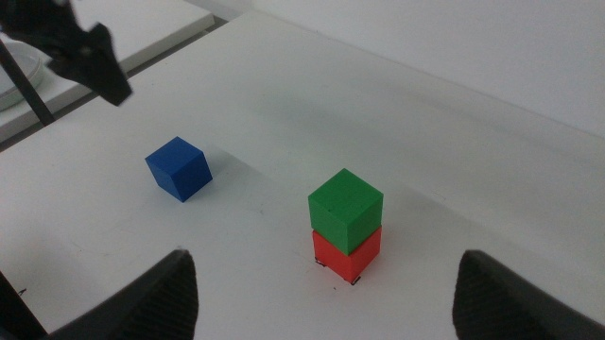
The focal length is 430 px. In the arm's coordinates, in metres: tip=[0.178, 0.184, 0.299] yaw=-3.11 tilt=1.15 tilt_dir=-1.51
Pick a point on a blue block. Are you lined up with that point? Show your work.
Blue block: at (177, 163)
Going straight down, the gripper lands: below the image
Gap right in the image: about -0.173 m
Gap up in the image: about 0.309 m
Image right, in the arm's axes = (cos(yaw), sin(yaw)) = (cos(-3.11), sin(-3.11)) = (-1.000, -0.032)
Image up, in the arm's axes = (-sin(yaw), cos(yaw)) = (0.032, -1.000)
Move = gap right * image right + gap up * image up = -0.173 * (-1.000, -0.032) + 0.309 * (0.032, -1.000) = (0.183, -0.303) m
Goal = tip + move = (0.178, 0.184) + (0.183, -0.303) = (0.361, -0.119) m
Distance to move = sqrt(0.183^2 + (-0.303)^2) = 0.354 m
Lined up (within 0.02 m)? 0.354 >= 0.02, so no
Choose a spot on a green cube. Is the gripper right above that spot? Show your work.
Green cube: at (345, 202)
Going straight down, the gripper lands: below the image
Gap right in the image: about 0.020 m
Gap up in the image: about 0.192 m
Image right, in the arm's axes = (cos(yaw), sin(yaw)) = (cos(-3.11), sin(-3.11)) = (-1.000, -0.032)
Image up, in the arm's axes = (-sin(yaw), cos(yaw)) = (0.032, -1.000)
Move = gap right * image right + gap up * image up = 0.020 * (-1.000, -0.032) + 0.192 * (0.032, -1.000) = (-0.014, -0.193) m
Goal = tip + move = (0.178, 0.184) + (-0.014, -0.193) = (0.164, -0.009) m
Distance to move = sqrt((-0.014)^2 + (-0.193)^2) = 0.194 m
Lined up (within 0.02 m)? 0.194 >= 0.02, so no
